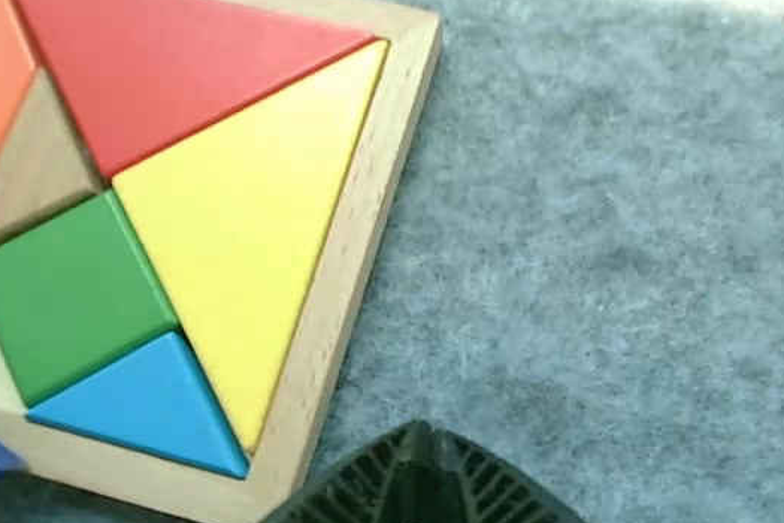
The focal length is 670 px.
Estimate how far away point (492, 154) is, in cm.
15.2
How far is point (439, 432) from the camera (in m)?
0.122
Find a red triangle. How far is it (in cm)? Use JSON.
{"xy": [151, 65], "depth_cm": 14.7}
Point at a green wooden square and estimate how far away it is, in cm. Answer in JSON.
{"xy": [72, 292], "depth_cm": 13.6}
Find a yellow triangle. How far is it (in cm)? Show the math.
Position in the image: (227, 206)
Endpoints: (113, 179), (319, 247)
Apparent span = sqrt((319 - 113)^2 + (247 - 179)^2) = 217 px
Real span: about 4.6 cm
Distance from the camera = focal length * real span / apparent span = 670 * 4.6 / 217 = 14.2 cm
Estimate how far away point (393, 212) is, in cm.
14.9
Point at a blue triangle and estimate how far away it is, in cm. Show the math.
Position in the image: (151, 401)
Endpoints: (135, 449), (167, 334)
Apparent span = sqrt((167 - 135)^2 + (449 - 334)^2) = 119 px
Real span: about 2.3 cm
Distance from the camera = focal length * real span / apparent span = 670 * 2.3 / 119 = 12.9 cm
